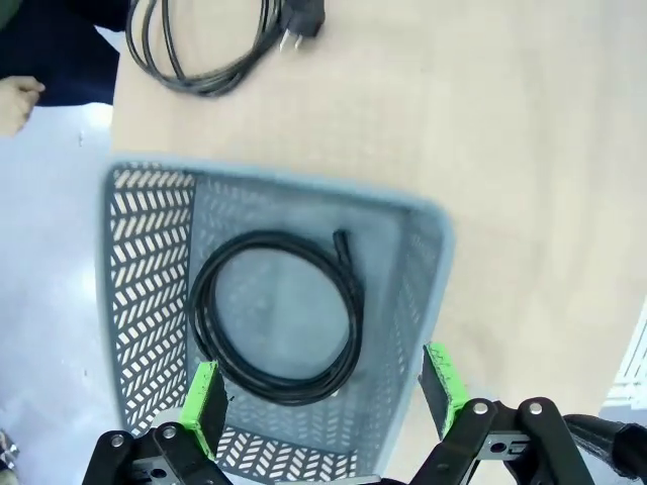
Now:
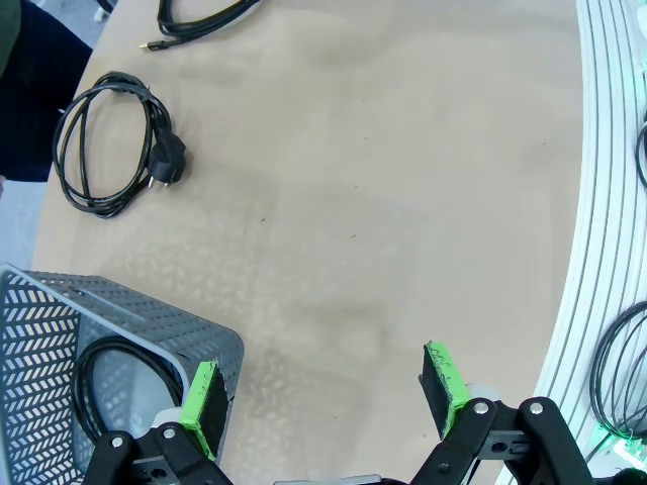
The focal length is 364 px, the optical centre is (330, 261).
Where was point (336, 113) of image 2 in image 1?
out of view
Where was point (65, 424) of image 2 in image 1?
[179, 361]
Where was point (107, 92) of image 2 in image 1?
out of view
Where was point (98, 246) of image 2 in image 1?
[207, 131]
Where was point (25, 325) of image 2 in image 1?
[134, 240]
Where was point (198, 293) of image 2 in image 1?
[358, 162]
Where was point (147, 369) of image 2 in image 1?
[297, 263]
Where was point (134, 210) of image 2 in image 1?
[256, 80]
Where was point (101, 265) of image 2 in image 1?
[215, 152]
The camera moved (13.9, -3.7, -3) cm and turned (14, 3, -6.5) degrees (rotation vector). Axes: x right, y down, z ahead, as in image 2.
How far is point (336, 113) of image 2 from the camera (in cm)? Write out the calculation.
Match in image 1: out of view, so can't triangulate
Estimated depth ~ 32.3 cm
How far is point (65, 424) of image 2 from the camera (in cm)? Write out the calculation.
Match in image 1: (179, 361)
Lens distortion: too large to triangulate
Estimated depth ~ 33.9 cm
